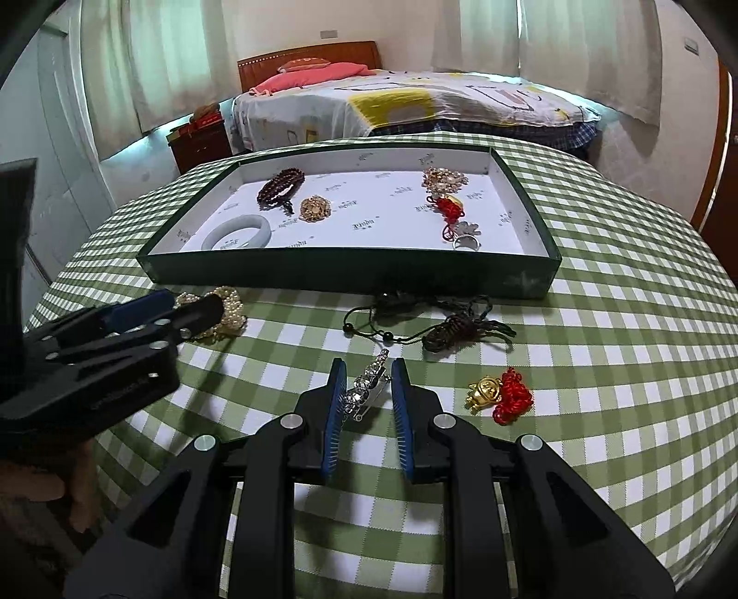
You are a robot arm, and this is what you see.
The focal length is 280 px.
the camera and the spot at 361,371 less than 30 cm apart?
[1] No
[2] Yes
Answer: 2
From this vantage point, how far off is the spot at 481,143?
[1] 30.9 cm
[2] 44.6 cm
Answer: 2
how far away is the spot at 597,388 from the camera in this shot
[1] 24.7 cm
[2] 11.6 cm
[3] 52.5 cm
Answer: 2
Give the depth of the spot at 220,282 relative to the camera.
[1] 20.0 cm
[2] 13.4 cm
Answer: 1
Find the distance between the spot at 536,392 and the camera.
[1] 26.0 cm
[2] 2.8 cm
[3] 5.8 cm
[4] 12.3 cm
Answer: 4
I'd like the distance from the camera to the spot at 372,509.
[1] 5.1 cm
[2] 1.4 cm
[3] 2.7 cm
[4] 9.6 cm
Answer: 4
How much distance separates the camera from the spot at 228,456?
[1] 6.6 cm
[2] 3.4 cm
Answer: 1
